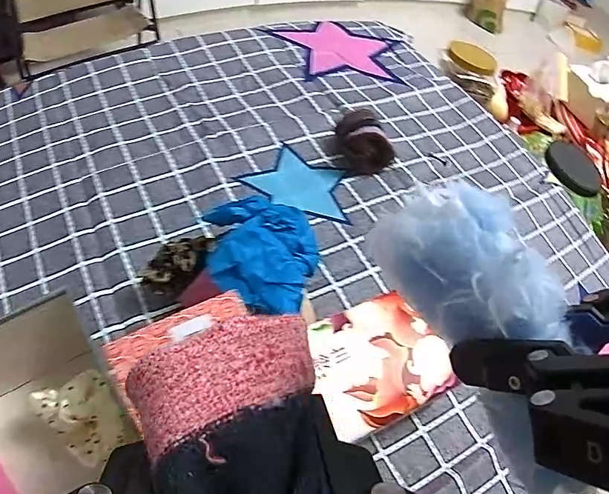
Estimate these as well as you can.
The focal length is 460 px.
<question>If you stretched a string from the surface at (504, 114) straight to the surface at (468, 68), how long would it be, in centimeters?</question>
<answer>17.1</answer>
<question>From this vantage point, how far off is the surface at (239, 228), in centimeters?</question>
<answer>33.0</answer>
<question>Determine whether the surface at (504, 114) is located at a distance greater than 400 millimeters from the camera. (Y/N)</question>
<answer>Y.</answer>
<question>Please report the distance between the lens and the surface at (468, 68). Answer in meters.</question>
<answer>0.809</answer>
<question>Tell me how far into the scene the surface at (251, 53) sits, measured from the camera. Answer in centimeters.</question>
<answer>64.5</answer>
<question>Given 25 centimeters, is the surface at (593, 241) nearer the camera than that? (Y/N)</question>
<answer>N.</answer>
